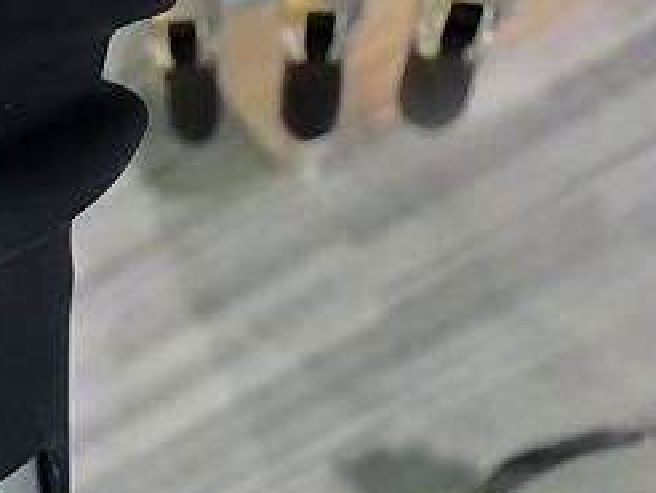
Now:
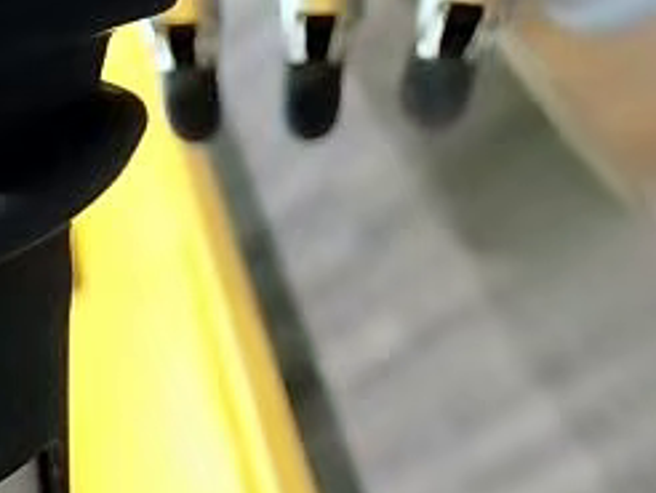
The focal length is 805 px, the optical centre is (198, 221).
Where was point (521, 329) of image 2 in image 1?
[198, 277]
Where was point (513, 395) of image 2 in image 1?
[186, 338]
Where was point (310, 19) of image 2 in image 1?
on the gripper
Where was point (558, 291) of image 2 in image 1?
[231, 244]
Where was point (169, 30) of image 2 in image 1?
on the gripper
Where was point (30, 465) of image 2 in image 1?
on the gripper
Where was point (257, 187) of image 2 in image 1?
out of view
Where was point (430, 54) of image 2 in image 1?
on the gripper
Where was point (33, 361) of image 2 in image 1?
on the gripper
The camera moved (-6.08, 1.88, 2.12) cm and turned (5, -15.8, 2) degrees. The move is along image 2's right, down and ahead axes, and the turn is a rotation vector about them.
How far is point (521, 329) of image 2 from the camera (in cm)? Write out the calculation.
In image 1: (198, 277)
Lens distortion: small
Corrected for the turn = (198, 277) rotated by (-5, 15.8, -2) degrees = (430, 348)
Shift in x = 430 − 521 = -91 px
Pixels from centre = 430 − 198 = 232 px
Depth = (focal length × move right − pixels from centre × move ahead) / shift = (805 × (-6.08) − 232 × 2.12) / (-91) = (-4894.4 − 491.84) / (-91) = -5386.24 / (-91) = 59.2 cm
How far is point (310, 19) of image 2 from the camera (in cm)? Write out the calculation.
In image 1: it moves with the camera, so can't triangulate
Estimated depth ≈ 17.1 cm
